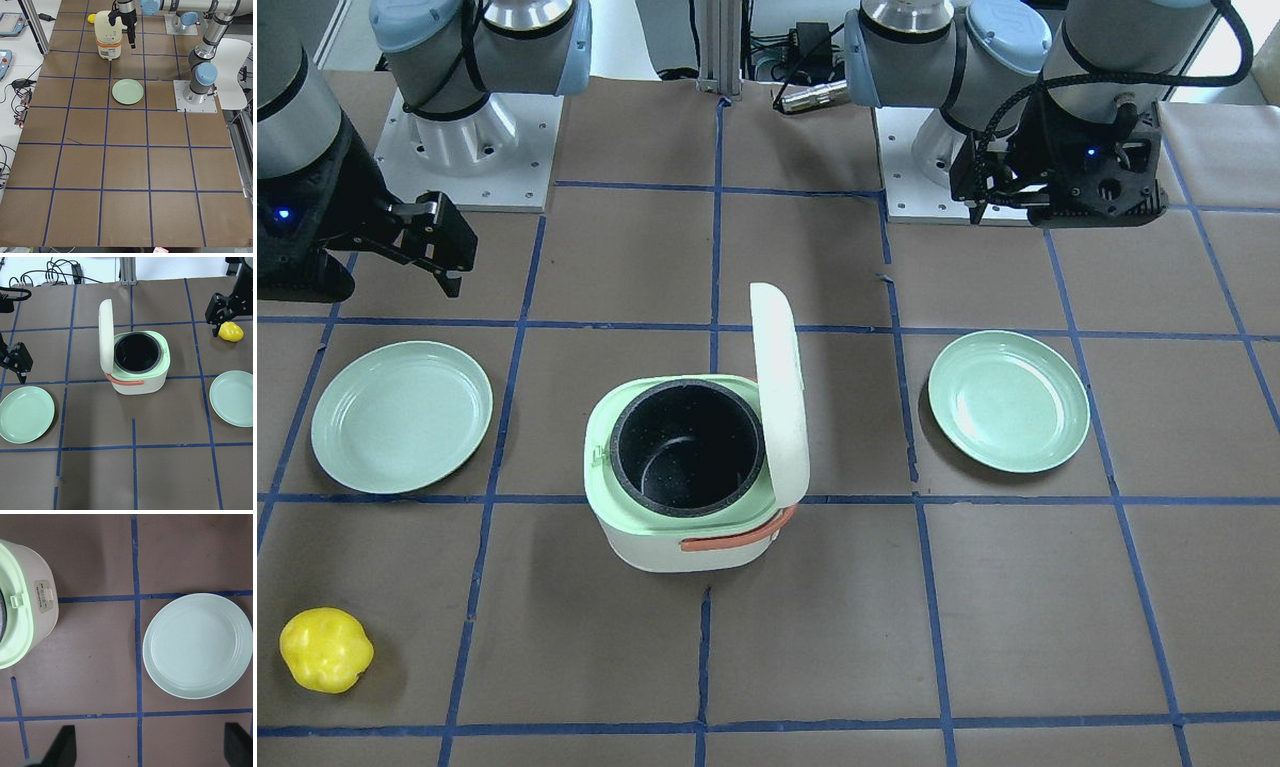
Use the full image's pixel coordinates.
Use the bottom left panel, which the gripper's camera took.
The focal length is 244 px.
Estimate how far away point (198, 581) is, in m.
0.432
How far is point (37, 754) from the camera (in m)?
0.525
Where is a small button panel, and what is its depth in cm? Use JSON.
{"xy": [43, 598], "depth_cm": 33.4}
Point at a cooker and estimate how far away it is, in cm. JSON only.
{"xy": [24, 634], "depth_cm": 29.0}
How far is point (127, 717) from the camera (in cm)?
50.4
